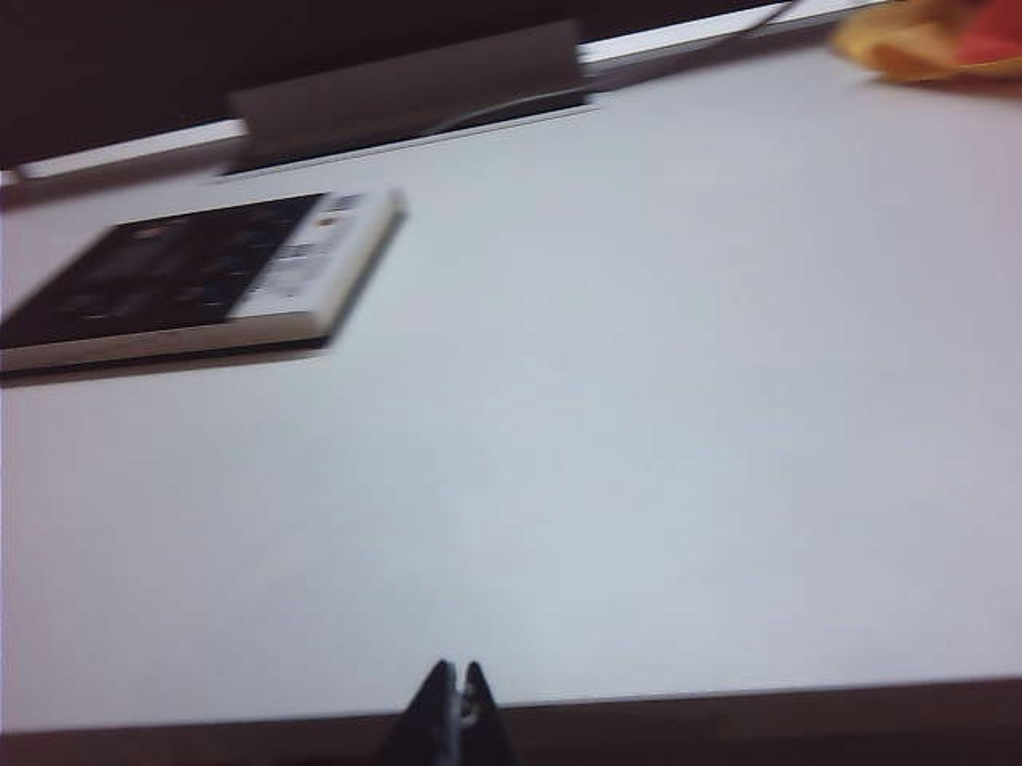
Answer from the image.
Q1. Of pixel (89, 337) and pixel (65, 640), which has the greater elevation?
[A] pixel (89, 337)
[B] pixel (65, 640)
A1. [A] pixel (89, 337)

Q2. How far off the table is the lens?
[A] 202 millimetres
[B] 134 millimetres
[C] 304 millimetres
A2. [A] 202 millimetres

